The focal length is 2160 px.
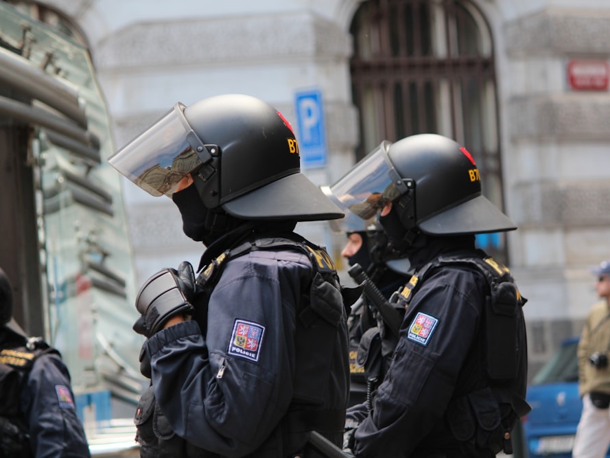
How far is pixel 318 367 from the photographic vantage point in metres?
5.14

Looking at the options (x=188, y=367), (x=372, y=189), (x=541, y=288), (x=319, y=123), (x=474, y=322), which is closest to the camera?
(x=188, y=367)

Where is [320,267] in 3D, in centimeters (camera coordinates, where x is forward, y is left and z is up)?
(527, -4, -9)

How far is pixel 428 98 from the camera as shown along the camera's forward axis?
24.0m

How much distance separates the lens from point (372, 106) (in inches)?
943

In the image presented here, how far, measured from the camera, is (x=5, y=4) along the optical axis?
9.76m

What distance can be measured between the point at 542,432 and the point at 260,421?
11.6 meters

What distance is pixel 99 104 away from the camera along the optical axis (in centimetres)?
1167

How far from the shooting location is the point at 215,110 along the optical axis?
555 centimetres

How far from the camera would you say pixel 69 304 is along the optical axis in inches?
444

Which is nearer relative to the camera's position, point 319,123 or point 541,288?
point 319,123

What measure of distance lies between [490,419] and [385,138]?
16.4 meters

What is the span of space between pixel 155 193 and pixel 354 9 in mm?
17776

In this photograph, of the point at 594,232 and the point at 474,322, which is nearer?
the point at 474,322

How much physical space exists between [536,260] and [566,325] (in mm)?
897

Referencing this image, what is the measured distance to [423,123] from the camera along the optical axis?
940 inches

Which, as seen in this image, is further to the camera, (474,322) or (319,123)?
(319,123)

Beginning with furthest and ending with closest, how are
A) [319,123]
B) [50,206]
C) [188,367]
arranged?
[319,123]
[50,206]
[188,367]

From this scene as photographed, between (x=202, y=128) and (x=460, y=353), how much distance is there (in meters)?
1.95

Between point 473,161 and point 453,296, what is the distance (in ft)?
4.21

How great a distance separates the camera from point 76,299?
1158 centimetres

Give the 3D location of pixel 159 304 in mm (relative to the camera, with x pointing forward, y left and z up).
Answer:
(5076, 341, -177)

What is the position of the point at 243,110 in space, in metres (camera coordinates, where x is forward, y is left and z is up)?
(5.57, 0.16, 0.31)
